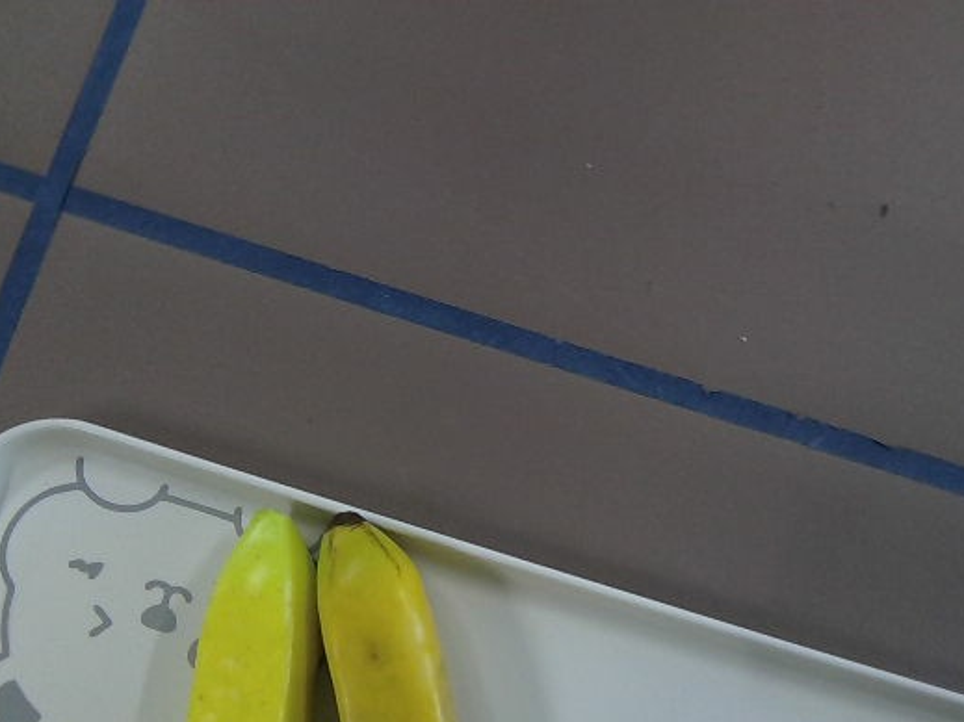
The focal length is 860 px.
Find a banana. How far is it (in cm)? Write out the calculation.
Position in the image: (381, 644)
Endpoints: (338, 712), (450, 694)
Size in pixels = √((450 − 338)² + (712 − 694)²) = 113 px
True size ≈ 3.3 cm
Depth = focal length × true size / size in pixels = 860 × 3.3 / 113 = 25.1 cm
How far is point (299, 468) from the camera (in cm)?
29.2
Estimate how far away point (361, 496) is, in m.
0.292
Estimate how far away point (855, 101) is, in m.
0.311
